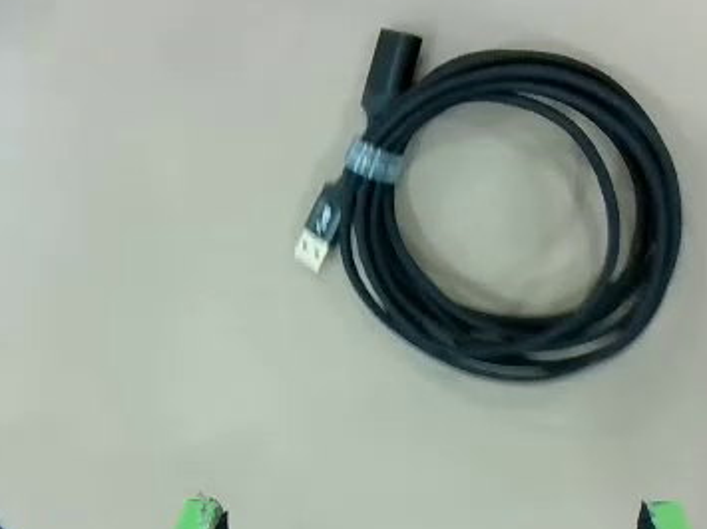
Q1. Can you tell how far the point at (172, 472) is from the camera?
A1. Its depth is about 33.2 centimetres.

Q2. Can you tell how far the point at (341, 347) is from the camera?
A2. Its depth is about 29.8 centimetres.

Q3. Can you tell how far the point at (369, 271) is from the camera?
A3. Its depth is about 27.2 centimetres.

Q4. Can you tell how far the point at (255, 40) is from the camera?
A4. Its depth is about 28.5 centimetres.

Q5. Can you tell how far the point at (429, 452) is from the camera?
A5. Its depth is about 29.6 centimetres.

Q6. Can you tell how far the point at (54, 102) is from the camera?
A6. Its depth is about 31.4 centimetres.

